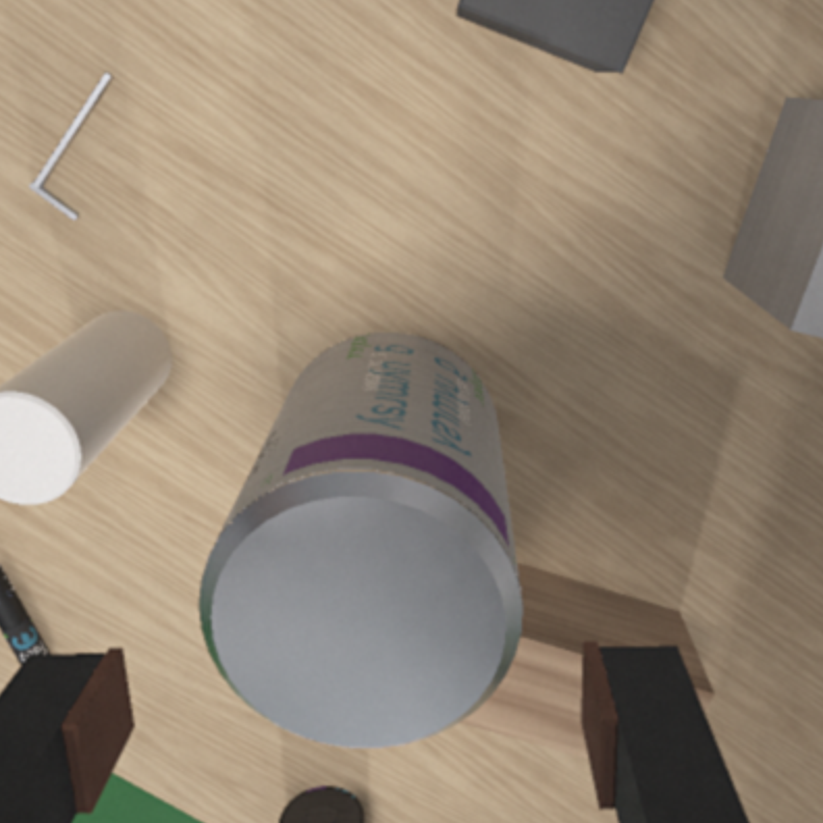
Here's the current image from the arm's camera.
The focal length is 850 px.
Prompt: With respect to the gripper, is the hex key located on the left or on the right? Answer in a sentence.
Response: With the gripper as reference, the hex key sits to the left.

Prompt: The gripper needs to line up with the battery at column 9, row 612; what side-to-side move does that take? Round it. Answer in a sentence.
Response: Lining my fingers up with the battery at column 9, row 612 takes a sideways move of 6 inches left.

Prompt: Relative to the gripper's current aim, how far over and up or down is the cylinder at column 63, row 408? Round it. Answer in a sentence.
Response: Lining the jaws up with the cylinder at column 63, row 408 requires a translation of 3 inches left and 0 inches up.

Prompt: Which is closer to the gripper's jaws: the can at column 368, row 551, or the block at column 553, row 657? Answer in a sentence.
Response: Checking the can at column 368, row 551 against the block at column 553, row 657, the one nearer my gripper is the can.

Prompt: After a 2 inches push forward along its pointing axis, is the end effector still shy of the cylinder at column 63, row 408?
Response: Yes

Prompt: Need to align with pixel column 59, row 36: what's my horizontal and vertical correction? Round it. Answer in a sentence.
Response: Lining up the fingers on pixel column 59, row 36 means moving them 4 inches left and 4 inches up.

